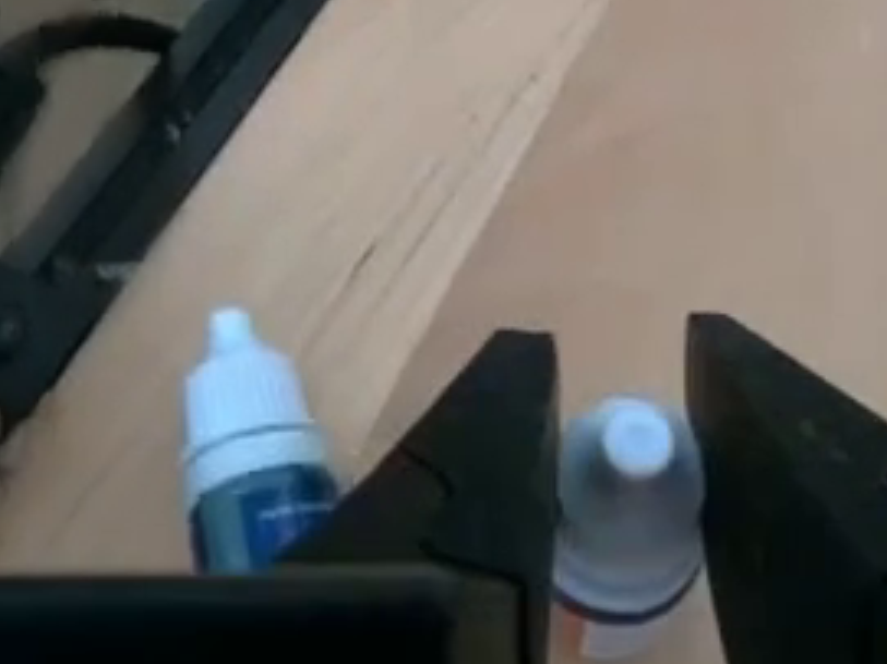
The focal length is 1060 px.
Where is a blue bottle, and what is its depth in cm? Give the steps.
Location: (250, 472)
Endpoints: (186, 443), (323, 432)
Apparent size = √((323 - 186)² + (443 - 432)²) = 137 px
Actual size ≈ 1.7 cm
Depth = focal length × actual size / apparent size = 1060 × 1.7 / 137 = 13.2 cm
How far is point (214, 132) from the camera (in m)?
0.171
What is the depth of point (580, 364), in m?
0.148
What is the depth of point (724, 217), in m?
0.159
